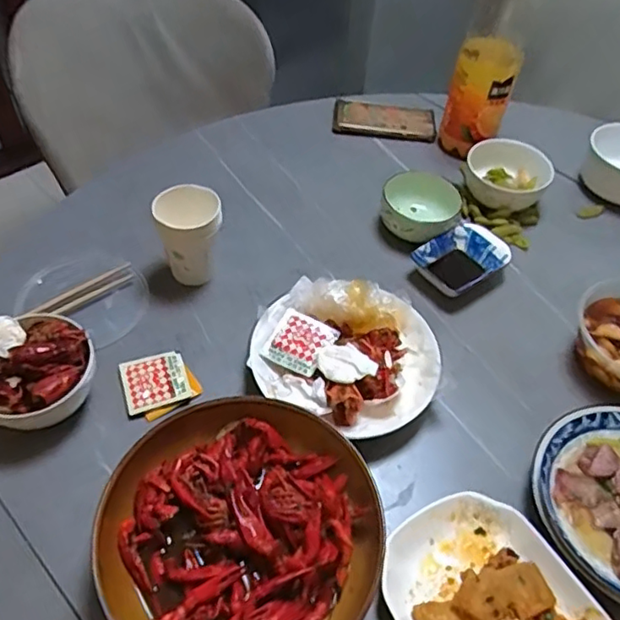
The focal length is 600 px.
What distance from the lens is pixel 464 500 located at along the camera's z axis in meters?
0.550

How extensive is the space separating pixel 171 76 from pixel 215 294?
2.795 feet

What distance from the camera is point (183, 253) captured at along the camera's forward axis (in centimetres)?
69.0

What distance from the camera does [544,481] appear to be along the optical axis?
56.0 cm

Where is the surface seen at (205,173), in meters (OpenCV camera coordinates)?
(-0.147, -0.192, 0.846)

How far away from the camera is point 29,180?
7.202 feet

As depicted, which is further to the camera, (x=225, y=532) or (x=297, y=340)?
(x=297, y=340)

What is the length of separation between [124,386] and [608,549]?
0.490 metres

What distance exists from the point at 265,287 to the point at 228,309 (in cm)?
5.8

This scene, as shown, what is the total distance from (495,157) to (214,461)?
60.8cm

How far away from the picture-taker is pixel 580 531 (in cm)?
54.5

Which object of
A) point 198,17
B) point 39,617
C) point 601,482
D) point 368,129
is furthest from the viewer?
point 198,17

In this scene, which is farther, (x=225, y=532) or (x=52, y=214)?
(x=52, y=214)

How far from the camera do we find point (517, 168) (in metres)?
0.886

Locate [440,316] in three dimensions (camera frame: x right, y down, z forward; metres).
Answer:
(0.160, 0.008, 0.735)

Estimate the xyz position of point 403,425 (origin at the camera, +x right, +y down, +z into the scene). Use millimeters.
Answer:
(92, 114, 593)

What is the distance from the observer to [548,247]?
0.839 m

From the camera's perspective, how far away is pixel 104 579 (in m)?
0.488

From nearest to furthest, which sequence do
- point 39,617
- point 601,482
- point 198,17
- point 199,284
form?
1. point 39,617
2. point 601,482
3. point 199,284
4. point 198,17

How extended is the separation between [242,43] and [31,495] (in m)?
1.079

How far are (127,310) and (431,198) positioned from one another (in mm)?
436

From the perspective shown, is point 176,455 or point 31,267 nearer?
point 176,455

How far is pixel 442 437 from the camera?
2.043ft
